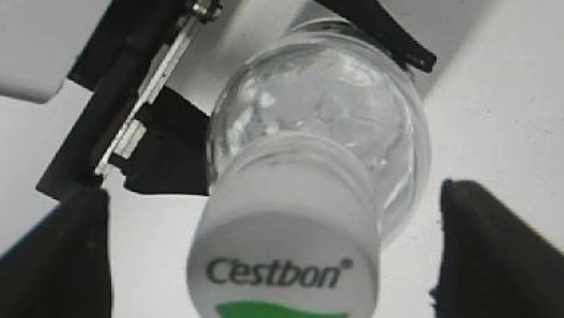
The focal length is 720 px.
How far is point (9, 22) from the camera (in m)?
0.147
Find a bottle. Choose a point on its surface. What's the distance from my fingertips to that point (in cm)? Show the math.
Where the fingertips would meet: at (274, 242), depth: about 12.1 cm
Bottle: at (318, 147), depth: about 13.2 cm
Forward = object depth - fingertip depth = 13.2 - 12.1 = 1.1 cm
Right of the fingertips: about 0.8 cm
Down from the fingertips: about -1.5 cm
Total distance = sqrt(forward^2 + right^2 + down^2) = sqrt(1.1^2 + 0.8^2 + (-1.5)^2) = 2.0 cm
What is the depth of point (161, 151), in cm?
23.2
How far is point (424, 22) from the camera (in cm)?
28.1
